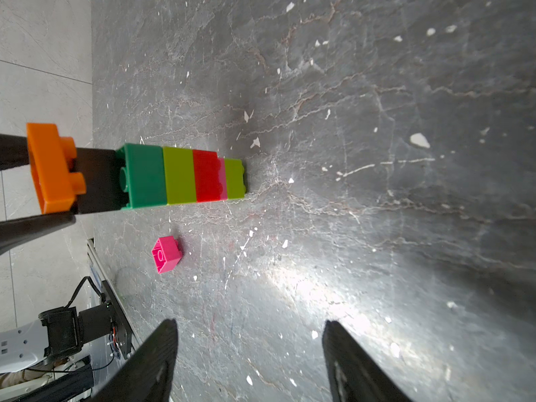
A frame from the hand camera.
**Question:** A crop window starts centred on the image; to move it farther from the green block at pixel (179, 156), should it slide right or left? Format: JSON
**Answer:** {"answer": "right"}

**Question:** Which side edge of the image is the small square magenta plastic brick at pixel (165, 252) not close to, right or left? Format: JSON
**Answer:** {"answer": "right"}

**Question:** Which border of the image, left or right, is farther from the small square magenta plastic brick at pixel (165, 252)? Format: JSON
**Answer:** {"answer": "right"}

